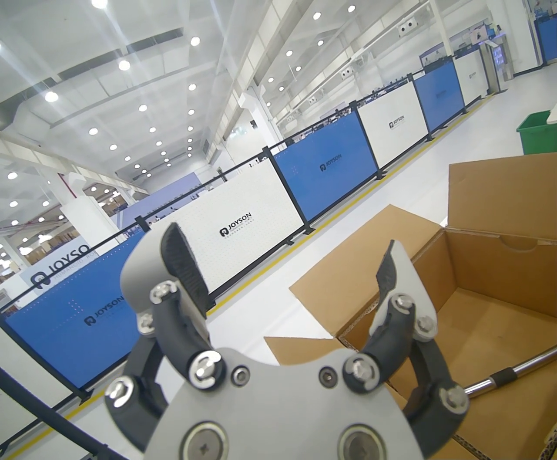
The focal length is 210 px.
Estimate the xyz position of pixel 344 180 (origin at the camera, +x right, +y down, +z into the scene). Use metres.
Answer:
(0.839, -0.681, 2.874)

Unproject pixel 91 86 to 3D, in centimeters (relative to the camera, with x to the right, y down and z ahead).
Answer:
(-692.9, -514.4, 684.5)

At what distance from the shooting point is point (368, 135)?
9.647ft

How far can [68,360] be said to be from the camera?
176.0cm

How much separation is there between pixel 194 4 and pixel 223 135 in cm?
565.1

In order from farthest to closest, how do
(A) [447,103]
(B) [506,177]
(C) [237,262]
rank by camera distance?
(A) [447,103]
(C) [237,262]
(B) [506,177]

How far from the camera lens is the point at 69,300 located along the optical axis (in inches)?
69.34

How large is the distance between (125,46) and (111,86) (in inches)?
69.71

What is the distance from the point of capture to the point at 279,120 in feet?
37.859

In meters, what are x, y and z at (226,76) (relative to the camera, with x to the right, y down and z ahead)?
(-2.806, -7.462, 9.768)

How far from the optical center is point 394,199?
2.300m

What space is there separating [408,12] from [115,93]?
11.575 meters

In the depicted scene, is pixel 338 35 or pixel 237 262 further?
pixel 338 35

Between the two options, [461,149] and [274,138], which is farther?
[274,138]

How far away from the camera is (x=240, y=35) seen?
805.0 cm

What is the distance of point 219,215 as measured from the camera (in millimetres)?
2279

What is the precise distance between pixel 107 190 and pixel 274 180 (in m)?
12.336

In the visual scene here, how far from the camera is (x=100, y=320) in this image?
1.870m

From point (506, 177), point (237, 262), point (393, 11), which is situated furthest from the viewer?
point (393, 11)

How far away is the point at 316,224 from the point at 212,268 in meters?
1.414

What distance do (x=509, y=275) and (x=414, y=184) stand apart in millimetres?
2396

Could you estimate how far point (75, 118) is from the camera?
24.639ft

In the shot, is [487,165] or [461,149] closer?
[487,165]
